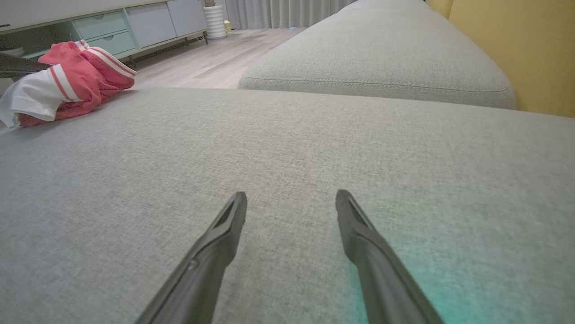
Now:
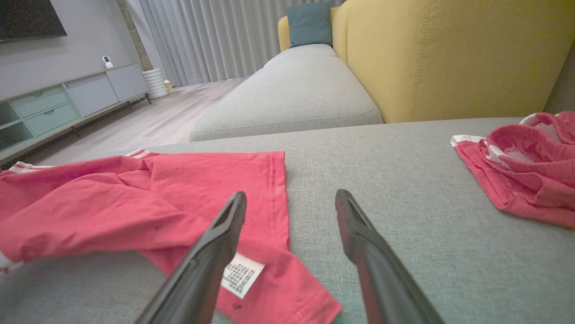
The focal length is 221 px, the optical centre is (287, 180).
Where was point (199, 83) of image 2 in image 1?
[259, 28]
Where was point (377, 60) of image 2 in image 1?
[527, 15]
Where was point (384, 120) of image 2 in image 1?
[519, 107]
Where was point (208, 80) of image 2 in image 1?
[269, 26]
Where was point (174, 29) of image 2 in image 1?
out of view
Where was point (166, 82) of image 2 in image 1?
[226, 22]
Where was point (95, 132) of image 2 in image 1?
[150, 65]
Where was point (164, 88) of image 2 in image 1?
[223, 29]
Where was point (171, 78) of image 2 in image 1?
[231, 18]
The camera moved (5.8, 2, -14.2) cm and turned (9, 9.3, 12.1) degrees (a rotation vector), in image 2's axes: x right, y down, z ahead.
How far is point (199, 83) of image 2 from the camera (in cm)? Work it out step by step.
Match in image 1: (259, 28)
Lens distortion: small
Corrected for the turn = (259, 28) rotated by (-9, -9.3, -12.1) degrees = (199, 81)
Parallax in y = 81 - 83 = -2 px, too small to triangulate
Estimated depth: about 372.2 cm
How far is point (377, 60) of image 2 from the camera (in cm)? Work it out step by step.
Match in image 1: (527, 15)
Lens distortion: too large to triangulate
Estimated depth: about 65.3 cm
